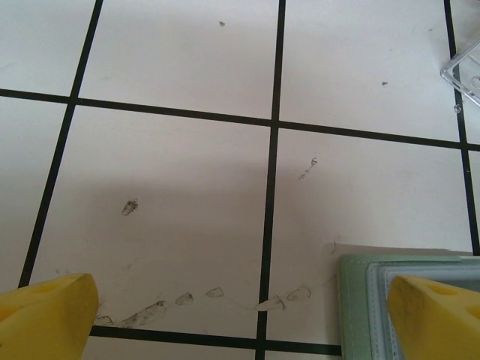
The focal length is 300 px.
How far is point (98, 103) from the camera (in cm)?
14.4
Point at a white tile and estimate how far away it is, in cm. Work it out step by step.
Pixel: (163, 52)
Edge pixels: (94, 43), (274, 59)
Size in pixels = √((274 − 94)² + (59 − 43)²) = 181 px
Real size ≈ 9.4 cm
Distance from the camera = focal length × real size / size in pixels = 300 × 9.4 / 181 = 15.6 cm
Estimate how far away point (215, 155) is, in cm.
14.1
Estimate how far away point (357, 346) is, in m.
0.122
